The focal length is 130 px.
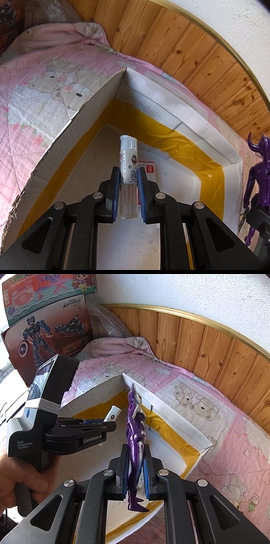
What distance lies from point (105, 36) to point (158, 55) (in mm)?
180

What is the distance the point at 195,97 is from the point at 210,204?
35.7 centimetres

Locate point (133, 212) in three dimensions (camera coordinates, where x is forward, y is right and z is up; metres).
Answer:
(0.110, 0.000, -0.075)

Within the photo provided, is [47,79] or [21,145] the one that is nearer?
[21,145]

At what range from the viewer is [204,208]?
0.203 feet

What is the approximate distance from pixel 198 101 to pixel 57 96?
42.7 centimetres

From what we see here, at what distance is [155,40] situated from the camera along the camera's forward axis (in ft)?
0.997

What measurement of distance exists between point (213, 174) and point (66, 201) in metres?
0.248

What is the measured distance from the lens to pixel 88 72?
0.878ft

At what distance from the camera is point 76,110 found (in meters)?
0.214

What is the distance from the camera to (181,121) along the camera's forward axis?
0.151 meters

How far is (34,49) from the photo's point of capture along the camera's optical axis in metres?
0.224

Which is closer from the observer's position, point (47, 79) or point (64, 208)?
point (64, 208)

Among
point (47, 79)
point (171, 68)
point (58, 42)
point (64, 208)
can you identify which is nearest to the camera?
point (64, 208)

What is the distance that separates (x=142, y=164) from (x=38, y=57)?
1.190ft

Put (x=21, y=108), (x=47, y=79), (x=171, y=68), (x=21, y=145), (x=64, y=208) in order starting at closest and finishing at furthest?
(x=64, y=208)
(x=21, y=145)
(x=21, y=108)
(x=47, y=79)
(x=171, y=68)

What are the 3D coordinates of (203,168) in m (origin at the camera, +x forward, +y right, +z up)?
(0.208, 0.127, -0.061)

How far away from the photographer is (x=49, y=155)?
6.2cm

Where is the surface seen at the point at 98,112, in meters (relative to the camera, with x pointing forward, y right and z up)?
(0.131, -0.038, 0.024)

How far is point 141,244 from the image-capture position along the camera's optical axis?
14.9 centimetres

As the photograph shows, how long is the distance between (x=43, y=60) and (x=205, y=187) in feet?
1.554

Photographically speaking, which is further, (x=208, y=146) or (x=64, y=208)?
(x=208, y=146)

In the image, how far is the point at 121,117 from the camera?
186 millimetres
